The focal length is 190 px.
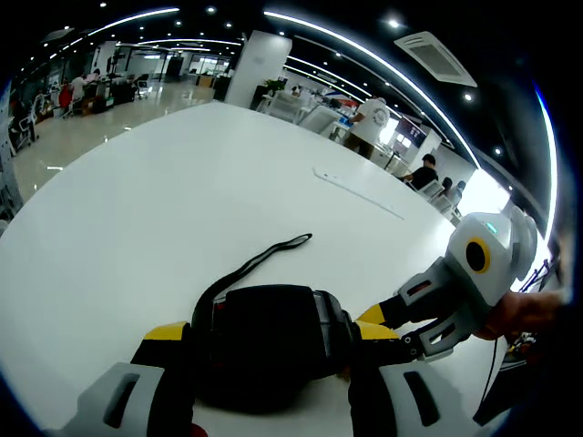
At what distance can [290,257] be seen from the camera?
212mm

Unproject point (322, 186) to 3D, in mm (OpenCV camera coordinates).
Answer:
(85, -94, 391)

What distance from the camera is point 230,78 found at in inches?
153.67

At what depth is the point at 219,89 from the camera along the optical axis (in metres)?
4.10

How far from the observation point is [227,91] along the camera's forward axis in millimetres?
4103

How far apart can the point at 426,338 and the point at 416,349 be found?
0.01m

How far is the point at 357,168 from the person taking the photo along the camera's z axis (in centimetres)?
66.9

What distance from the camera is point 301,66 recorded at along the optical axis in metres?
4.60

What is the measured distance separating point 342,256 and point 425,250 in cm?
33.5

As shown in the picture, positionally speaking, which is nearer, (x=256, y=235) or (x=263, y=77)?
(x=256, y=235)

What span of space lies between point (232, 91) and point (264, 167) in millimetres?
5392

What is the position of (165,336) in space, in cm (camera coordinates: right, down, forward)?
(-5.8, 5.3, 7.4)

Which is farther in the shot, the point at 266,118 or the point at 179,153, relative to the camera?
the point at 266,118

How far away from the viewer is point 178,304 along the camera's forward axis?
0.422 ft

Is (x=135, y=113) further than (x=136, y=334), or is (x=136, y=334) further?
(x=135, y=113)

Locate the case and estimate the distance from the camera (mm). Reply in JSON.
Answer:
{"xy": [264, 342], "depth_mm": 73}

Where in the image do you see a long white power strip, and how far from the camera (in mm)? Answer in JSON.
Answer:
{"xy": [356, 191], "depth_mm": 460}

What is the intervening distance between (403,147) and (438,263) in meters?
4.87

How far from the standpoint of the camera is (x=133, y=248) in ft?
0.46

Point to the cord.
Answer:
(259, 259)
